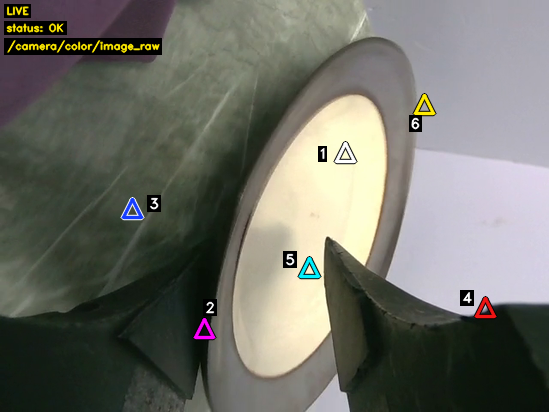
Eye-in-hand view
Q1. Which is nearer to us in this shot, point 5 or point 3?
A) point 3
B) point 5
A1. A) point 3

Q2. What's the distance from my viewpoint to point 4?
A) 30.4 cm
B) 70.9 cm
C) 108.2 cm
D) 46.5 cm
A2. A) 30.4 cm

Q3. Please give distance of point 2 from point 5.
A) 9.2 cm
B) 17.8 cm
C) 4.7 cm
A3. A) 9.2 cm

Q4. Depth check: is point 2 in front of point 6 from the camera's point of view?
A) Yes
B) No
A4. A) Yes

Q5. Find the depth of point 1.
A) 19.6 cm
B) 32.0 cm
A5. A) 19.6 cm

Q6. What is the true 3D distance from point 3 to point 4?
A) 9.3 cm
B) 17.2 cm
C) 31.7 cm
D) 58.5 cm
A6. C) 31.7 cm

